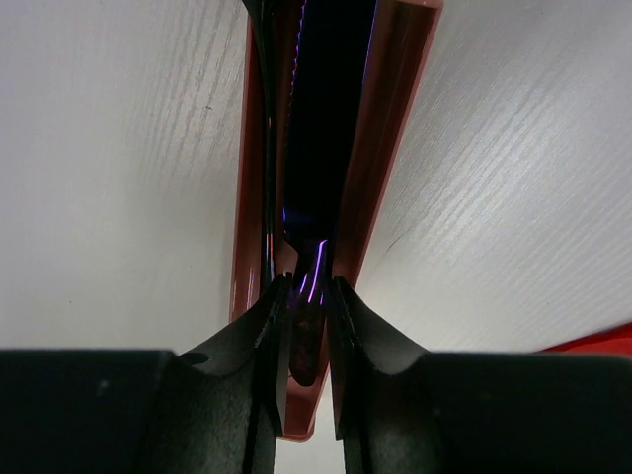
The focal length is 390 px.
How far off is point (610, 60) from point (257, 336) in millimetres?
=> My estimate is 127 mm.
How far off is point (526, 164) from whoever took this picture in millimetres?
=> Its depth is about 133 mm.
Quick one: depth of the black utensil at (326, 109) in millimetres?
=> The depth is 121 mm.
